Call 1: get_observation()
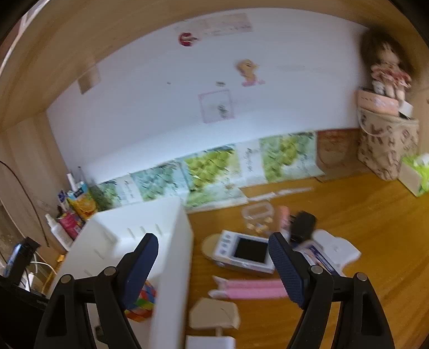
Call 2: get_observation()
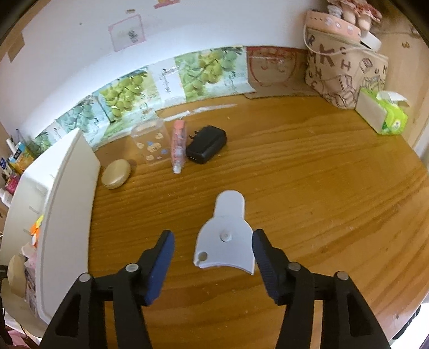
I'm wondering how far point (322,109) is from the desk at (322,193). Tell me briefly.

roughly 21.5 centimetres

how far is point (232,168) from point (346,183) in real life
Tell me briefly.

Just about 16.0 centimetres.

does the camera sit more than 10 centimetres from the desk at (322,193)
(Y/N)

Y

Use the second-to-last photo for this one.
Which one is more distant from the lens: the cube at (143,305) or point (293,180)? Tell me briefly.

Looks like point (293,180).

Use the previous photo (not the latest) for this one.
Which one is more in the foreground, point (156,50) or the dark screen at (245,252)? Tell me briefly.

Closer: the dark screen at (245,252)

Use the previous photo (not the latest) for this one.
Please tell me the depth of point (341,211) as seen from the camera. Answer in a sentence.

Point (341,211) sits about 26.6 centimetres away.

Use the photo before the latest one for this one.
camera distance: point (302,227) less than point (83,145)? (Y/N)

Y

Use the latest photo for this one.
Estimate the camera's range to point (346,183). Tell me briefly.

Close to 18.2 centimetres.

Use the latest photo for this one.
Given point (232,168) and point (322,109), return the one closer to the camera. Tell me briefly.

Looks like point (232,168).

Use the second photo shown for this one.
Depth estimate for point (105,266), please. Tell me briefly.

Approximately 15.8 centimetres.

